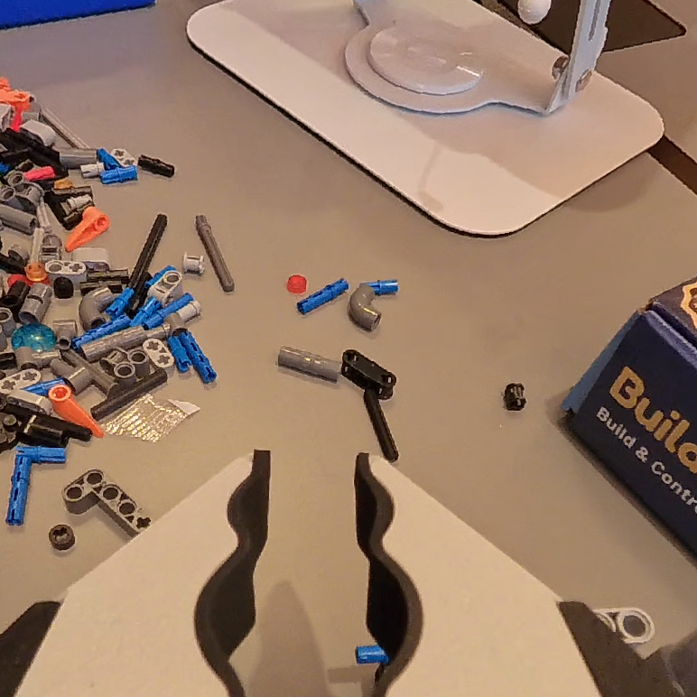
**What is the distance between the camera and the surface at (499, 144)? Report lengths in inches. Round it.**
~16 inches

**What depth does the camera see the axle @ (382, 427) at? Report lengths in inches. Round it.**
~10 inches

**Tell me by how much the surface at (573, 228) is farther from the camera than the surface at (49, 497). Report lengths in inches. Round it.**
~5 inches

